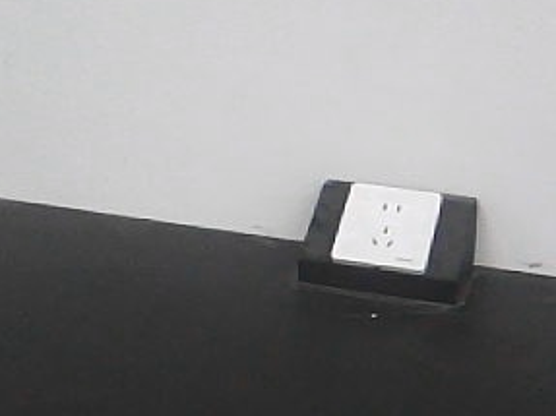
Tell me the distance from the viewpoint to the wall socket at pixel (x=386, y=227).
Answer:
841 mm
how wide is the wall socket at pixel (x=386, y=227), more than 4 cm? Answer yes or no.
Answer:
yes
